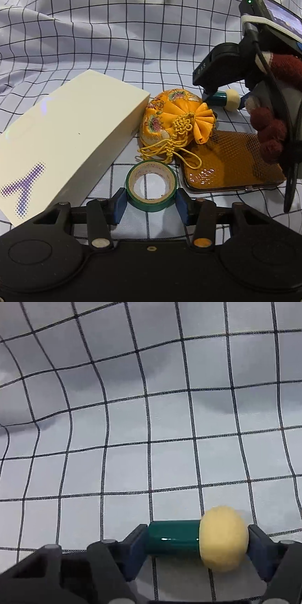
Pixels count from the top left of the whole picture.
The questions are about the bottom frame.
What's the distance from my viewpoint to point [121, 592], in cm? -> roughly 6.4 centimetres
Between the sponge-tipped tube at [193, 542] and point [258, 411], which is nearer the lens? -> the sponge-tipped tube at [193, 542]
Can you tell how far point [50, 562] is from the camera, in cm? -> roughly 7.7 centimetres
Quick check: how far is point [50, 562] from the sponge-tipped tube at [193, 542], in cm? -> roughly 7.1 centimetres
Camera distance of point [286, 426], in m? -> roughly 0.193 metres
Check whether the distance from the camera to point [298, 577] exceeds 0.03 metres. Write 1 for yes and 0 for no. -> 1
